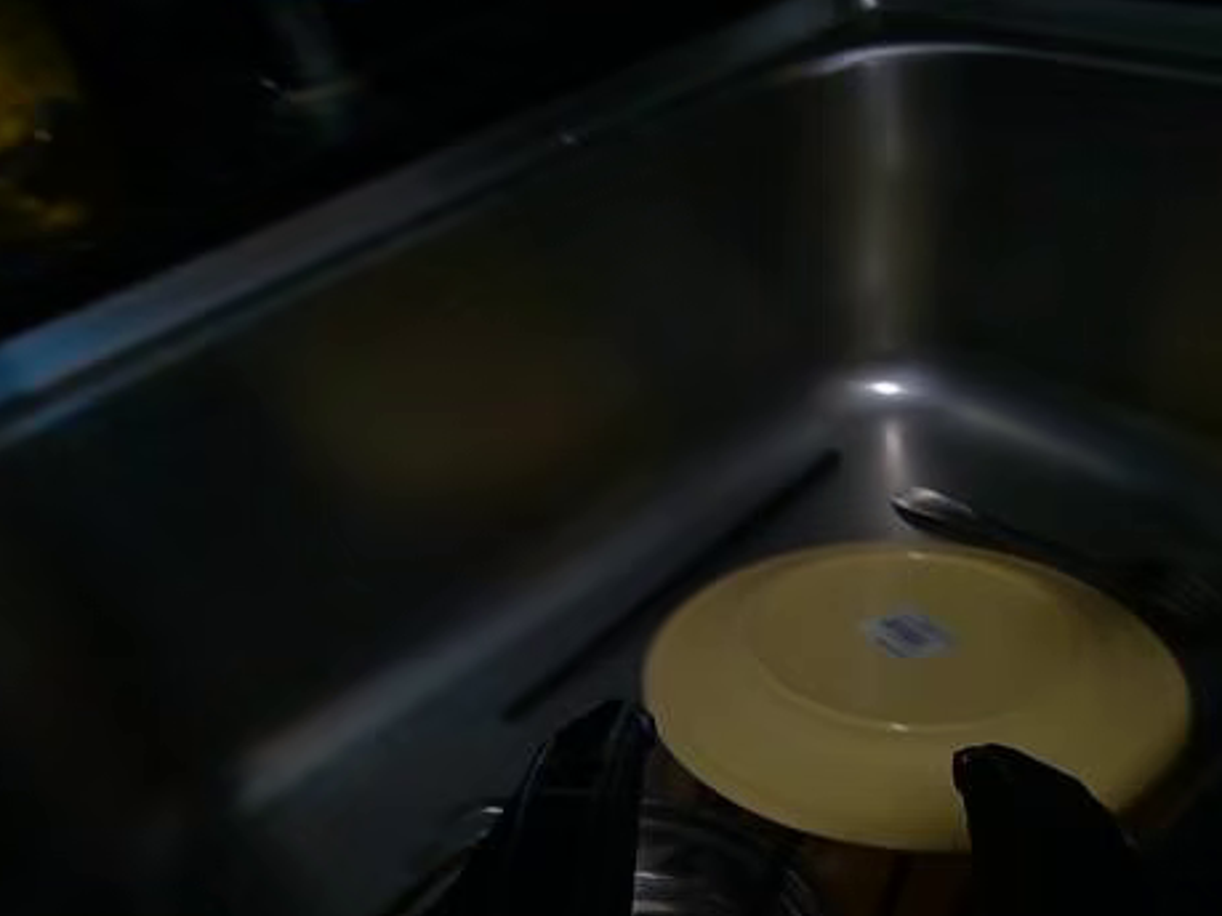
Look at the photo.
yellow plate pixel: 917,690
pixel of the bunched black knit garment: Not visible
